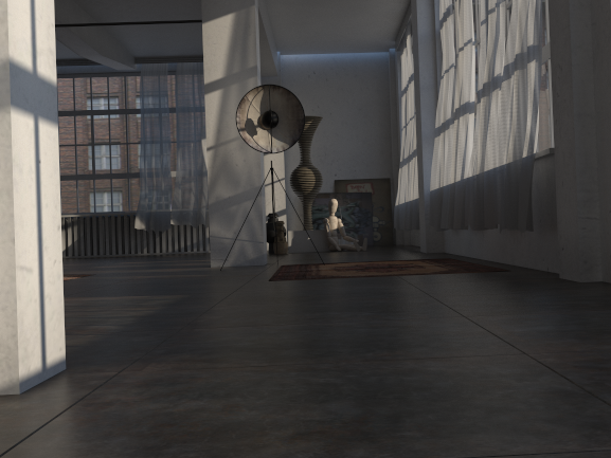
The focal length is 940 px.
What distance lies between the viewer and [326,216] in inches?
751

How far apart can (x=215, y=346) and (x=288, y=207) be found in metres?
16.3

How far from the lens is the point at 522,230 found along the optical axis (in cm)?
635

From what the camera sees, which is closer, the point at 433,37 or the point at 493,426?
the point at 493,426

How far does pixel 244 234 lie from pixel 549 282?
213 inches

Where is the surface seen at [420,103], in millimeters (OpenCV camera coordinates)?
(1543, -1686, 12440)

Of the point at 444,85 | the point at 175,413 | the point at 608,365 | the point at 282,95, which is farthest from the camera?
the point at 444,85

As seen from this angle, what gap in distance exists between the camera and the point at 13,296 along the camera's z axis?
2288 mm

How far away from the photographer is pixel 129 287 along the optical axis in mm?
6950

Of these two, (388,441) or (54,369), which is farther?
(54,369)

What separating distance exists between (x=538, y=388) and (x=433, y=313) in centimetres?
183

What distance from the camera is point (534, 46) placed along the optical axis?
6.43 m

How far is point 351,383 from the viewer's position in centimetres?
220

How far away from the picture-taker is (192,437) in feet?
5.58

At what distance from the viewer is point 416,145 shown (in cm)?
1314

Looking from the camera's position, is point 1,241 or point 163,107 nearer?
point 1,241

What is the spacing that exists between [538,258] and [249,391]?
5128 mm

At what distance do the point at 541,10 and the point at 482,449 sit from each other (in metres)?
5.39

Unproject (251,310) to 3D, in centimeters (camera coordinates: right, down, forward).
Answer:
(-25, 38, 440)

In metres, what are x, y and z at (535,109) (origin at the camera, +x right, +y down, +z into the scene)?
(1.58, -0.82, 6.36)

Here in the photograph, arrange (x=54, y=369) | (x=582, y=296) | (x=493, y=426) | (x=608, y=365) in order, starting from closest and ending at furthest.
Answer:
(x=493, y=426)
(x=608, y=365)
(x=54, y=369)
(x=582, y=296)

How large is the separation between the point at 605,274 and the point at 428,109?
7.40 metres

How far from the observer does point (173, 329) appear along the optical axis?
3.67 m
